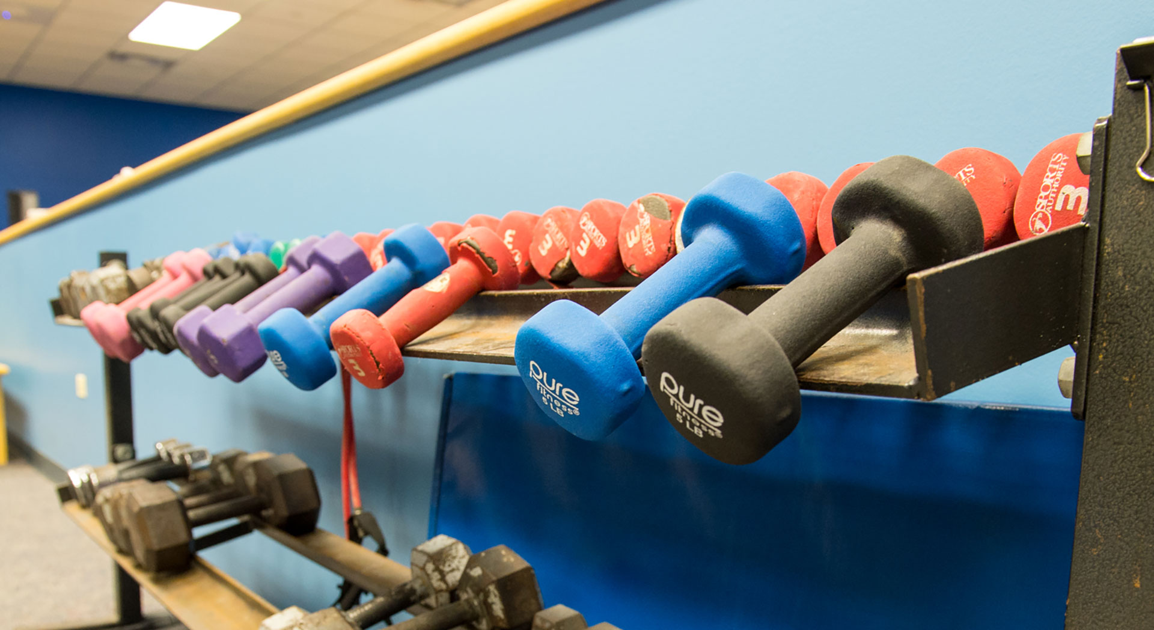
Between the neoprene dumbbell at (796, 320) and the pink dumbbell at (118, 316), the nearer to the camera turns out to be the neoprene dumbbell.
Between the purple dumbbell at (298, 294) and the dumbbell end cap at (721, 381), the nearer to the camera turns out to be the dumbbell end cap.
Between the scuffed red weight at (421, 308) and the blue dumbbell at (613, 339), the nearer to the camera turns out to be the blue dumbbell.
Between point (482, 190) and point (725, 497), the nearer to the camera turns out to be point (725, 497).
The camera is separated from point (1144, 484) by 35.4 cm.
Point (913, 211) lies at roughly 38.7 cm from the camera.
